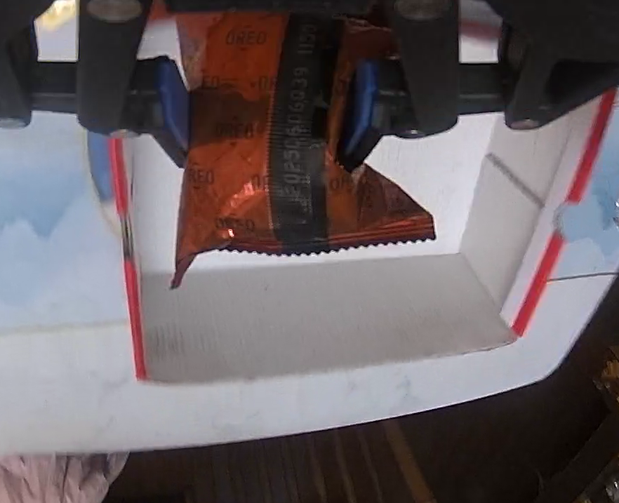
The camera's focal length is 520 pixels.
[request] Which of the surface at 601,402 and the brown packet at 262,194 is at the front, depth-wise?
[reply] brown packet at 262,194
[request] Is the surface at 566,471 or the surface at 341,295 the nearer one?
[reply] surface at 341,295
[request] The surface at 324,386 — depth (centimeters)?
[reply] 52
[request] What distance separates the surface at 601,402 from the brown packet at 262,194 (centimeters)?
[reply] 287
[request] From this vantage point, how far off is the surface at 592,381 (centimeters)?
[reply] 224
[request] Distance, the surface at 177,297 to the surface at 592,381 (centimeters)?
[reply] 246
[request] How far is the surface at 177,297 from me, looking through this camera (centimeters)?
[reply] 37
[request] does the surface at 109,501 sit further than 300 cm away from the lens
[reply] no
